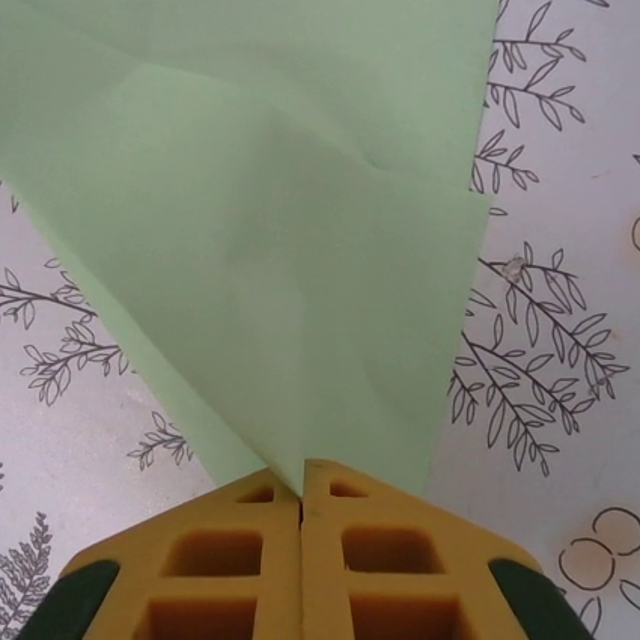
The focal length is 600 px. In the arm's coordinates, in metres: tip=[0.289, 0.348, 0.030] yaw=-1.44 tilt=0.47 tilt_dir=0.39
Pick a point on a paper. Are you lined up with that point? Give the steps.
Paper: pixel (238, 98)
Spot straight below the gripper: (310, 469)
Gap right in the picture ≈ -0.012 m
Gap up in the picture ≈ 0.066 m
Picture right, in the arm's axes = (cos(yaw), sin(yaw)) = (cos(-1.44), sin(-1.44)) = (0.130, -0.991)
Picture up, in the arm's axes = (-sin(yaw), cos(yaw)) = (0.991, 0.130)
Move = gap right · picture right + gap up · picture up = -0.012 · (0.130, -0.991) + 0.066 · (0.991, 0.130) = (0.064, 0.020) m
New position = tip + move = (0.289, 0.348) + (0.064, 0.020) = (0.353, 0.368) m
Length of the move = √(0.064² + 0.020²) = 0.067 m
Lined up (within 0.02 m)? 0.067 ≥ 0.02, so no
